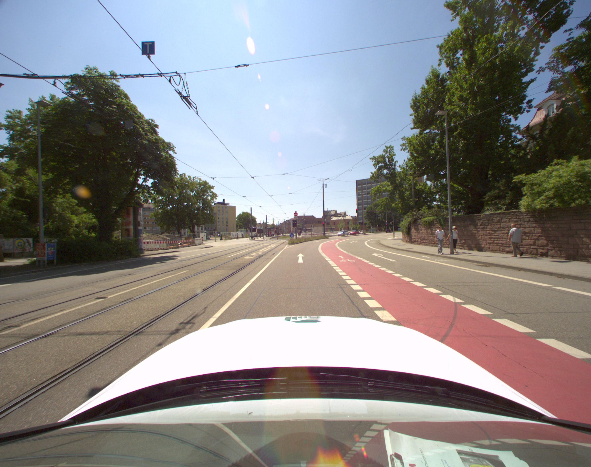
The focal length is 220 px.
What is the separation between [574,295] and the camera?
508 centimetres

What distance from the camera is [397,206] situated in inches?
1468

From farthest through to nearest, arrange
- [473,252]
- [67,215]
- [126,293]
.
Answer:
[67,215] → [473,252] → [126,293]

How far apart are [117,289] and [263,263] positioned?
233 inches

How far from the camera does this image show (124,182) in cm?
1551

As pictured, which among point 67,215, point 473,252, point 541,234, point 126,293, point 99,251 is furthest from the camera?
point 67,215

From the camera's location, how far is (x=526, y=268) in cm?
831

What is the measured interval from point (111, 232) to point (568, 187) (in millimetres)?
25919

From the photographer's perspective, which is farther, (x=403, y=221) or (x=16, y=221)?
(x=403, y=221)

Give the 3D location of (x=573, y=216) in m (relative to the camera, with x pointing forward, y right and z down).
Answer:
(9.19, 11.39, -0.66)

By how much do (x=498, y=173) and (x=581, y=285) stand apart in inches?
467

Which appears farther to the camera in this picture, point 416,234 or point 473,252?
point 416,234

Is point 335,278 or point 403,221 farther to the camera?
point 403,221

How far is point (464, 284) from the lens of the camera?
6294mm

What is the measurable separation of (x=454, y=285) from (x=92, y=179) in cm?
2027

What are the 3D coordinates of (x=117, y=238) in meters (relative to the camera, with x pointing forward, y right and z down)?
(17.07, -14.01, 0.48)

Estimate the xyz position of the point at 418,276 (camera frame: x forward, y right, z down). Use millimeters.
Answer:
(7543, 4051, 1497)

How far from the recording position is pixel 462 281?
263 inches

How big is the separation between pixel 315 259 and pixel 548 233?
35.9ft

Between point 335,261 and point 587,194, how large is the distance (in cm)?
1066

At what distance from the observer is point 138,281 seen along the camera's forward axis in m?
7.75

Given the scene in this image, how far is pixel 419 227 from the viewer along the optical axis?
21.5m

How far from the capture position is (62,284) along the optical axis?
7.74 metres
